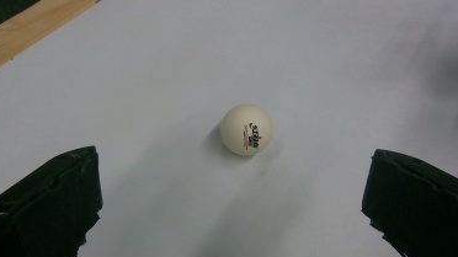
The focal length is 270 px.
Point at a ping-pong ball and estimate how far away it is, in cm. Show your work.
Position in the image: (248, 128)
Opposite edges: (228, 148), (265, 110)
Apparent span = √((265 − 228)² + (148 − 110)²) = 53 px
Real span ≈ 3.9 cm
Distance = focal length × real span / apparent span = 270 × 3.9 / 53 = 19.9 cm
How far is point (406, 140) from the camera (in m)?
0.224
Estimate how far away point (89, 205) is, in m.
0.077
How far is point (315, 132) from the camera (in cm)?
22.9
